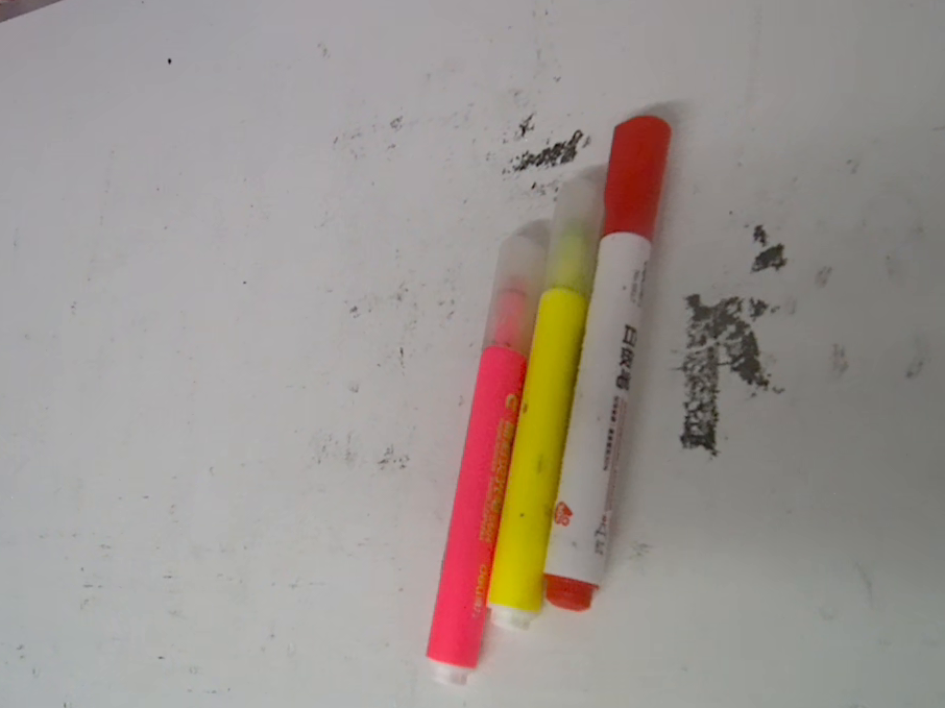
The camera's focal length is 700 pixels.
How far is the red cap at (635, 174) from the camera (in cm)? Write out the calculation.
True size ≈ 3.6 cm
Opposite edges: (628, 232), (644, 116)
Apparent size = √((644 − 628)² + (232 − 116)²) = 117 px
Distance = focal length × true size ÷ apparent size = 700 × 3.6 ÷ 117 = 21.5 cm
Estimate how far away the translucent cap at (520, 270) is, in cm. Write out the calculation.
True size ≈ 3.8 cm
Opposite edges: (508, 347), (528, 227)
Apparent size = √((528 − 508)² + (347 − 227)²) = 122 px
Distance = focal length × true size ÷ apparent size = 700 × 3.8 ÷ 122 = 21.8 cm
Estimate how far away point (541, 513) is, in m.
0.21
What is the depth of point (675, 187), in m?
0.23
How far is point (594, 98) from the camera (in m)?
0.25
